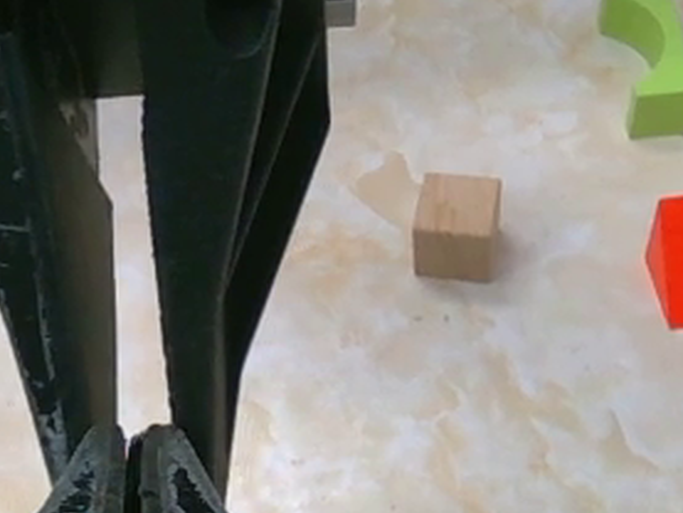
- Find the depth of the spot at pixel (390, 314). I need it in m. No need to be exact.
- 0.43 metres or so.
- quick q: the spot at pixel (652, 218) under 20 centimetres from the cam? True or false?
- False.
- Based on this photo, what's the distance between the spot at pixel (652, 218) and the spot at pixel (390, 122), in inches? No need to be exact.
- 5 inches
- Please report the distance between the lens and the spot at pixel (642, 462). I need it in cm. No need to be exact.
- Maybe 39 centimetres.
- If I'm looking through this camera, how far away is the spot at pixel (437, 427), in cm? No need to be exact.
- Roughly 40 centimetres.
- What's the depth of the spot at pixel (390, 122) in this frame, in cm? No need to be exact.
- 50 centimetres from the camera.
